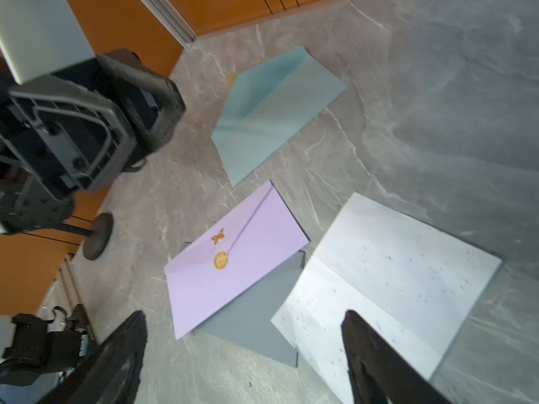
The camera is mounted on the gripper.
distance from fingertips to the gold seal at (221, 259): 24.9 centimeters
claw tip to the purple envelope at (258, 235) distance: 22.8 centimeters
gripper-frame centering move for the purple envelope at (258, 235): right by 1.8 centimeters, then down by 10.9 centimeters
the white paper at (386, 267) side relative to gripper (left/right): right
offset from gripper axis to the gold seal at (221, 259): left by 3.4 centimeters, then down by 14.7 centimeters
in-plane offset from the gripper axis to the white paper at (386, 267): right by 13.9 centimeters, then down by 7.9 centimeters
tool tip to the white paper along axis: 11.2 centimeters
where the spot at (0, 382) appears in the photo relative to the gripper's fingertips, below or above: below
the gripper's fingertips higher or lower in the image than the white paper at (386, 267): lower
